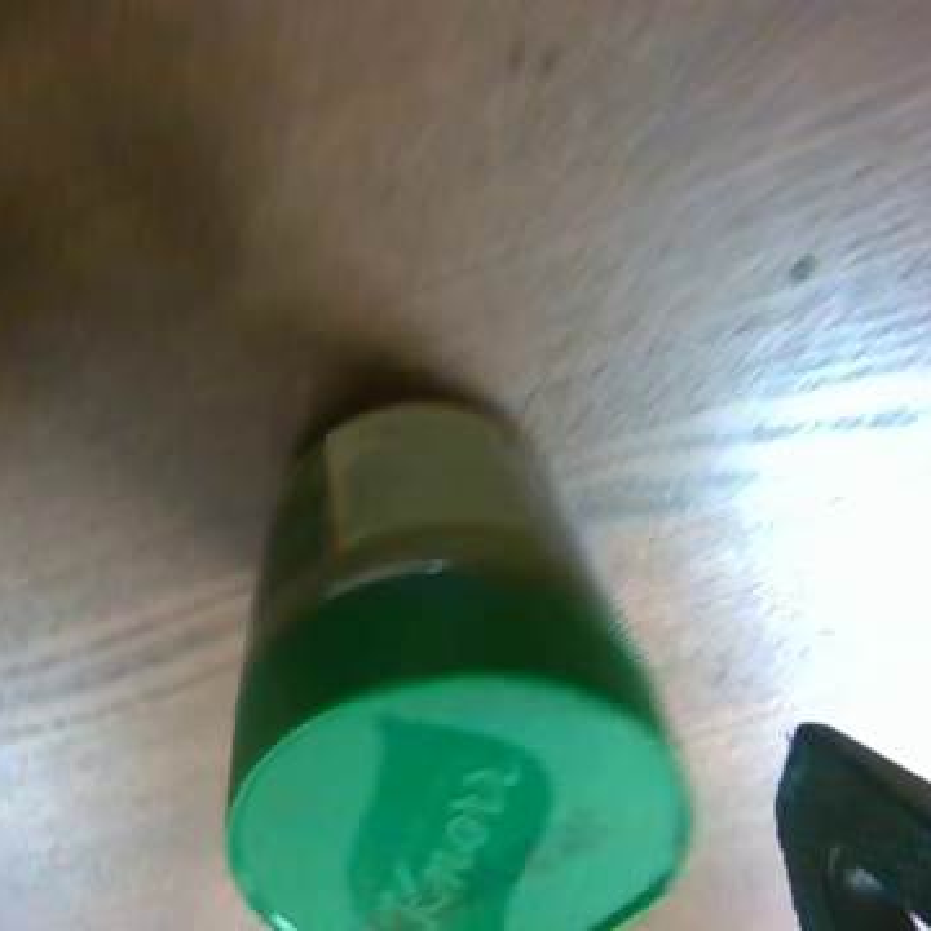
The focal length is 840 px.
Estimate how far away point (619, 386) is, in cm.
17.5
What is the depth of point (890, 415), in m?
0.178
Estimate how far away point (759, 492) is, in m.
0.187
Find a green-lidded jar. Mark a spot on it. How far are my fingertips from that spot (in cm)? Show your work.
Where the fingertips would meet: at (350, 770), depth: about 9.5 cm
Green-lidded jar: at (459, 800), depth: about 11.4 cm
Forward = object depth - fingertip depth = 11.4 - 9.5 = 1.9 cm
Right of the fingertips: about 1.5 cm
Down from the fingertips: about 1.1 cm
Distance = sqrt(forward^2 + right^2 + down^2) = sqrt(1.9^2 + 1.5^2 + 1.1^2) = 2.7 cm
